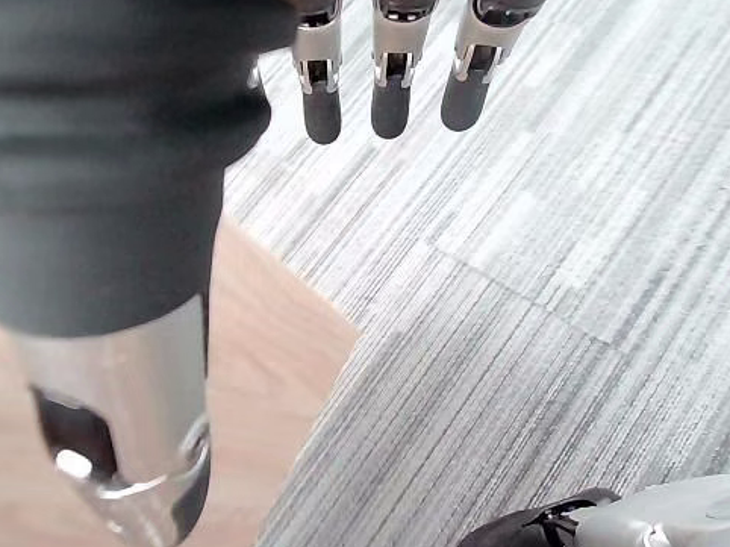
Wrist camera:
- the spot at pixel column 162, row 21 z distance from camera (meters): 0.042
- farther from lens, the spot at pixel column 723, row 355 or the spot at pixel column 309, row 249: spot at pixel column 309, row 249
- camera depth of the spot at pixel column 415, row 128 (meters): 0.758
- point-to-point distance the spot at pixel column 55, row 406–the spot at pixel column 608, row 362 (meters): 0.609
- the spot at pixel column 608, row 362 camera range (meters): 0.580
- depth of the spot at pixel column 376, row 517 (meters): 0.577
- the spot at pixel column 55, row 406 observed depth (meters): 0.062
